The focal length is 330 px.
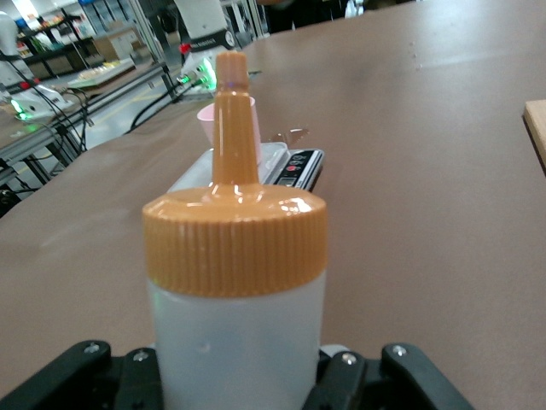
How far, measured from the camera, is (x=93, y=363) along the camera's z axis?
105 mm

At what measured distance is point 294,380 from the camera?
0.09 m

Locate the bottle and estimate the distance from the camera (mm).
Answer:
(235, 281), 76 mm

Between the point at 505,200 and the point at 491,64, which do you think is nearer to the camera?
the point at 505,200

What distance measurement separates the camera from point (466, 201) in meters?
0.35

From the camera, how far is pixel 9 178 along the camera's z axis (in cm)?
123.7

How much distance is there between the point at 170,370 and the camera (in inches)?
3.49

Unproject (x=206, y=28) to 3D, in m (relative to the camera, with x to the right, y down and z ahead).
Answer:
(-0.182, -0.474, 0.875)

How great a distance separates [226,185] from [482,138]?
1.503 ft

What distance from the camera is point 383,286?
0.970ft

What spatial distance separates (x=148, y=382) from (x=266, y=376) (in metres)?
0.04

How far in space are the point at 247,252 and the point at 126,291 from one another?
35.6 centimetres

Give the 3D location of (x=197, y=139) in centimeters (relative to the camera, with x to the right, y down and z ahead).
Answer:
(-16.4, -14.1, 69.9)

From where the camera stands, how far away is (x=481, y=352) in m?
0.23

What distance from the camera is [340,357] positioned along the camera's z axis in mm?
114

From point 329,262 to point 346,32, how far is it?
3.502 ft

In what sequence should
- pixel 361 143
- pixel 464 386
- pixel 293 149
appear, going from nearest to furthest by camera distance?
pixel 464 386 < pixel 361 143 < pixel 293 149

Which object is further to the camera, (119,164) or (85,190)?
(119,164)
